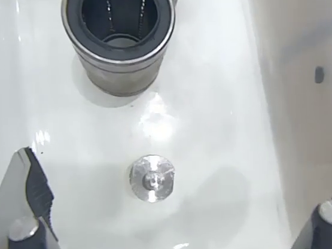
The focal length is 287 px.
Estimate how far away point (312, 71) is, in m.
0.168
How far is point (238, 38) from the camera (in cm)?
21.6
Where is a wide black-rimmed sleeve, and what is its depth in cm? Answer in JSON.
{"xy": [118, 27], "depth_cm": 18.0}
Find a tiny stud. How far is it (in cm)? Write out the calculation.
Location: (152, 176)
Edge pixels: (152, 154), (152, 202)
Size in the image = 202 - 154 = 48 px
Real size ≈ 3.2 cm
Distance from the camera = focal length · real size / size in the image = 287 · 3.2 / 48 = 19.1 cm
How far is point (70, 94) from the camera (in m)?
0.188
